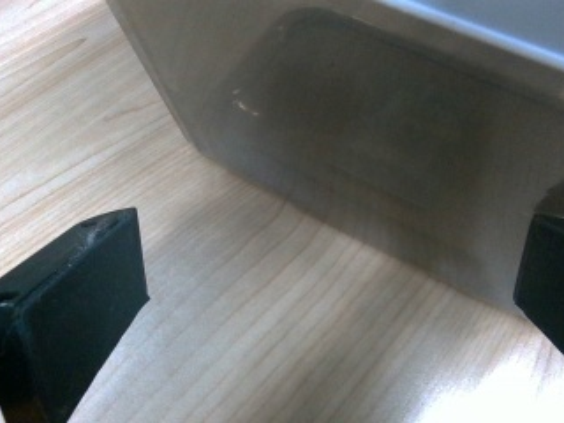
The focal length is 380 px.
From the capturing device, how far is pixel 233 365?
14.2 centimetres

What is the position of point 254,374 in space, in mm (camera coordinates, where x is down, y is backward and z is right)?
(60, -141, -10)

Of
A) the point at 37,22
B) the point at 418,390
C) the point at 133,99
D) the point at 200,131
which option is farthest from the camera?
the point at 37,22

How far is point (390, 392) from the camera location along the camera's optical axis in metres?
0.137

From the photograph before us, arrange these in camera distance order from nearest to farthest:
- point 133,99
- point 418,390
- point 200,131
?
1. point 418,390
2. point 200,131
3. point 133,99

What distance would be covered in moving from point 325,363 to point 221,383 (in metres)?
0.039

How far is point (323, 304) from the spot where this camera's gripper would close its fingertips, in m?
0.048

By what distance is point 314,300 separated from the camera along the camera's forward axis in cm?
15.2

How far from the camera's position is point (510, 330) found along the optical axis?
145 millimetres

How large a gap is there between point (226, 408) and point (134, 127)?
0.135m

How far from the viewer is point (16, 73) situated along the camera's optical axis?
20.8 centimetres

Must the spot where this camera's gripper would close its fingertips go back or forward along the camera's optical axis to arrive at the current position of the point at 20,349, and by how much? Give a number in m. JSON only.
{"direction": "back", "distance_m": 0.058}

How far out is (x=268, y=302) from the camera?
152 millimetres

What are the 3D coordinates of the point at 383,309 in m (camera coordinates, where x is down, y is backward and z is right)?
(0.039, -0.150, 0.040)

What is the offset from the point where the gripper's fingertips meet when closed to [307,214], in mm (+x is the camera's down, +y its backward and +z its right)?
(-6, -55, -2)

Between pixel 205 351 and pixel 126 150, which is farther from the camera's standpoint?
pixel 126 150

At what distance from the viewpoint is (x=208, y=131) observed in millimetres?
160

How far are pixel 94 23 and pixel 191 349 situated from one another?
19.5 centimetres

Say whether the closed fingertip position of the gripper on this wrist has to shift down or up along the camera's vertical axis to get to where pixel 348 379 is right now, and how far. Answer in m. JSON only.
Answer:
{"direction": "down", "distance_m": 0.054}

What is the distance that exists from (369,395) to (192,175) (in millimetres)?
118

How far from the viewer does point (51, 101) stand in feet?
0.654

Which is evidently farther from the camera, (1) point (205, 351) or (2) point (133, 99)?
(2) point (133, 99)

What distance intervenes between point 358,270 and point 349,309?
1.6 centimetres

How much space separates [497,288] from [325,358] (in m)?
0.066

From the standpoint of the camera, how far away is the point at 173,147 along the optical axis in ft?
0.608

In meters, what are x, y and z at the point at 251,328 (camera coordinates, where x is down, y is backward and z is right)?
(0.045, -0.148, -0.012)
